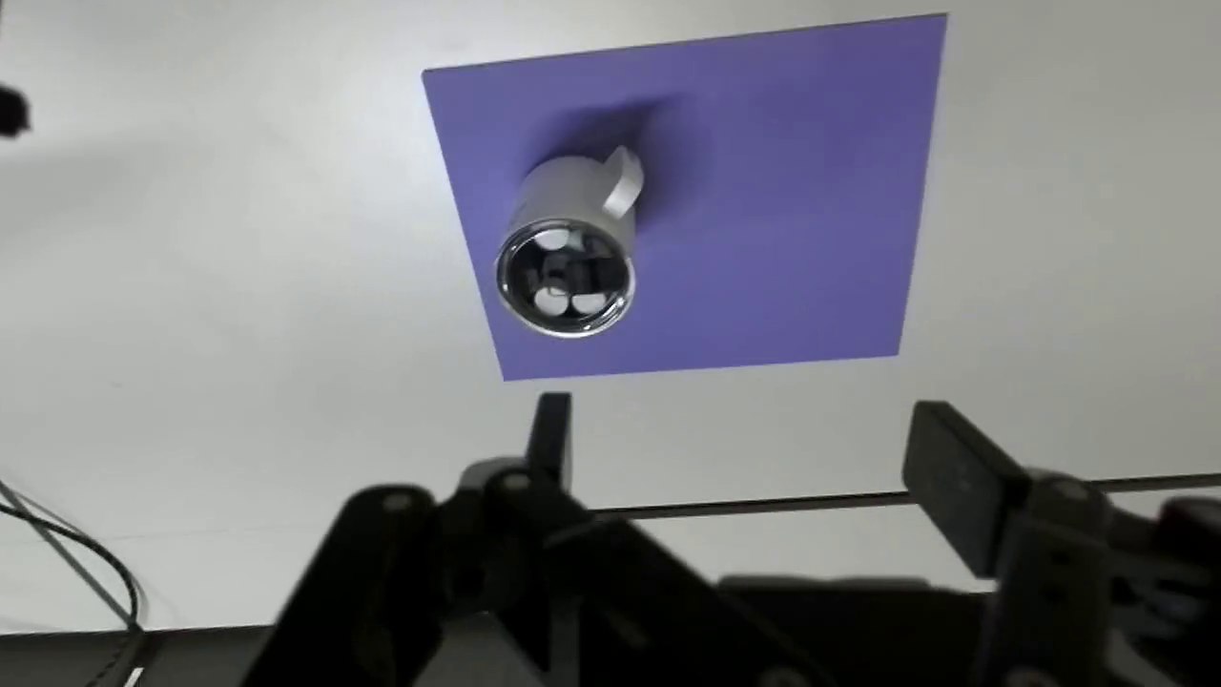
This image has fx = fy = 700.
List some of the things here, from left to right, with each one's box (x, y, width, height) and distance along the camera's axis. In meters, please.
- purple paper sheet: [424, 15, 522, 365]; 0.505 m
- white mug: [496, 146, 148, 192]; 0.429 m

